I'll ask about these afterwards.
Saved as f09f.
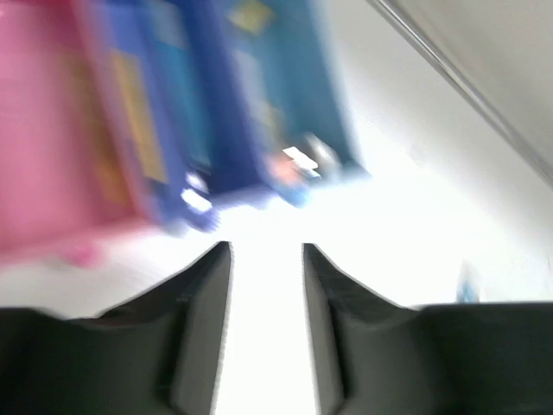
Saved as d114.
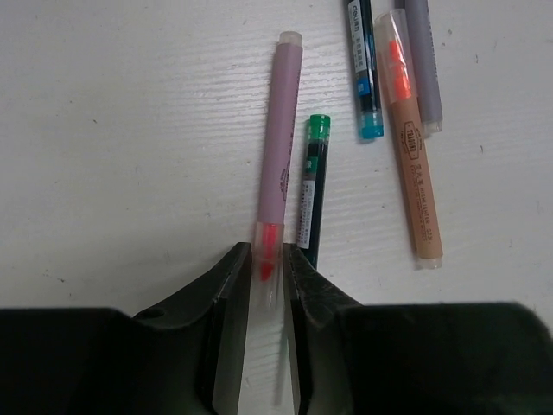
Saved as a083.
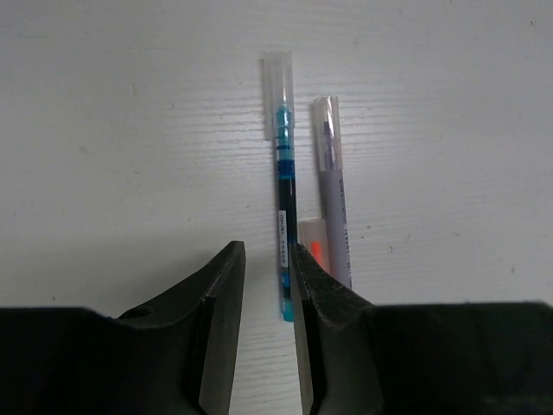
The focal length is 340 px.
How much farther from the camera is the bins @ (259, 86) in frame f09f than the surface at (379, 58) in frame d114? 134 millimetres
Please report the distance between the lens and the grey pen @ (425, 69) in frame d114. 152 millimetres
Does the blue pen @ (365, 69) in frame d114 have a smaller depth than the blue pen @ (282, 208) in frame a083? Yes
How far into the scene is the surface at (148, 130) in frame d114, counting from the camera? 142 millimetres
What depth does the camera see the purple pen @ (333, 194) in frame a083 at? 179 millimetres
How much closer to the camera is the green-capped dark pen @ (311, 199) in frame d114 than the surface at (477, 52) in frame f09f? 280 millimetres
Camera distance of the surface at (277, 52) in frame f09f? 280 millimetres
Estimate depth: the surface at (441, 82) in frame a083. 196 millimetres
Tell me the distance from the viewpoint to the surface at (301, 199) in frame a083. 184 millimetres
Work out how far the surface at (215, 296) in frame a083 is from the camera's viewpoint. 87 millimetres
